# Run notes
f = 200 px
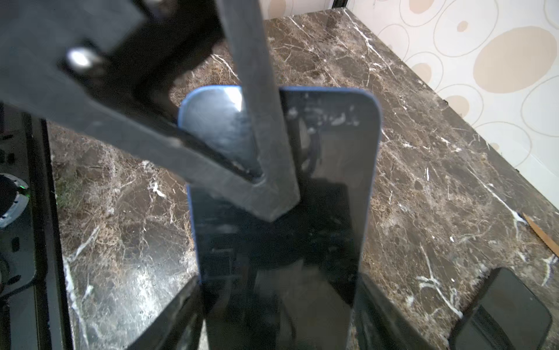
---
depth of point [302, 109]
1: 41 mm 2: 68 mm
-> 2: 68 mm
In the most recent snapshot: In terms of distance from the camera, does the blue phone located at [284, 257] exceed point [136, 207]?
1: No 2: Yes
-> 1: No
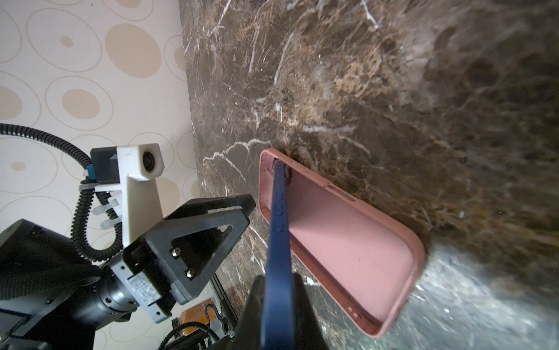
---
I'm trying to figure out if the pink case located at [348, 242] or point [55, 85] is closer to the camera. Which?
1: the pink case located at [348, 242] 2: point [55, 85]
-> 1: the pink case located at [348, 242]
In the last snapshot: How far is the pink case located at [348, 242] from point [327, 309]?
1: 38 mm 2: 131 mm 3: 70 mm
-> 3: 70 mm
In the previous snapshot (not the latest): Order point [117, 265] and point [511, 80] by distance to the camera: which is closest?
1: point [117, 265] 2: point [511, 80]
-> 1: point [117, 265]
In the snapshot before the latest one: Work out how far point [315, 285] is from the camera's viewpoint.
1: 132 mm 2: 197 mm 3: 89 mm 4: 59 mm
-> 3: 89 mm
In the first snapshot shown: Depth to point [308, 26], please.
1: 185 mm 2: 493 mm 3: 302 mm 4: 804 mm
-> 2: 493 mm
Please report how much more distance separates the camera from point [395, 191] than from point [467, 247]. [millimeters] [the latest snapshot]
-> 22 mm
